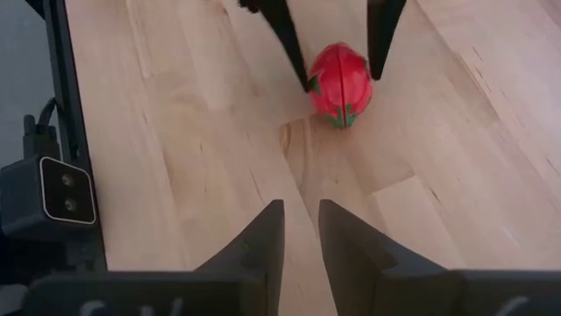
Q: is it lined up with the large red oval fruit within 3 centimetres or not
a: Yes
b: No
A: b
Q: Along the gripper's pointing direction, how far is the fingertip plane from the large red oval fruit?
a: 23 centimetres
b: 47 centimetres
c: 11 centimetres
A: c
